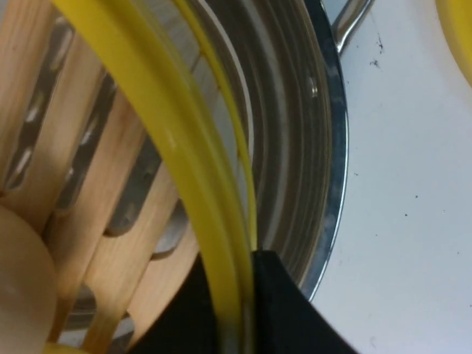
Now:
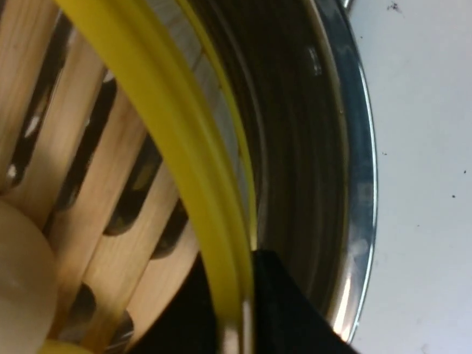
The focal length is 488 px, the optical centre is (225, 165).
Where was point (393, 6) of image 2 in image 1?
[374, 62]
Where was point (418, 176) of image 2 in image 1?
[380, 197]
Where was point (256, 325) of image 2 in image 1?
on the gripper
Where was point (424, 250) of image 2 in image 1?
[378, 258]
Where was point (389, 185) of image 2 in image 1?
[357, 201]
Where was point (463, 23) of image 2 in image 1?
[425, 83]
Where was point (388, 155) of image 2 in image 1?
[358, 177]
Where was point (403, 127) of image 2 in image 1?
[372, 157]
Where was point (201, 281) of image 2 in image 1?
on the gripper
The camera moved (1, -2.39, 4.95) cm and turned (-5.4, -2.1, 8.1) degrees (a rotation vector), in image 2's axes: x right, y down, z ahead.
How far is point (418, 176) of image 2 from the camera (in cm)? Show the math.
In image 1: (380, 197)
Lens distortion: small
With the camera's turn undone = (380, 197) rotated by (5.4, 2.1, -8.1) degrees = (400, 128)
Shift in y = 128 - 176 = -48 px
Pixels from centre = 128 - 165 = -37 px
Depth = (focal length · move down - pixels from centre · move ahead) / shift = (488 · (-2.39) - (-37) · 4.95) / (-48) = (-1166.32 - (-183.15)) / (-48) = -983.17 / (-48) = 20.5 cm
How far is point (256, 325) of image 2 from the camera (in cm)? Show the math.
In image 1: it moves with the camera, so can't triangulate
Depth ≈ 9.0 cm
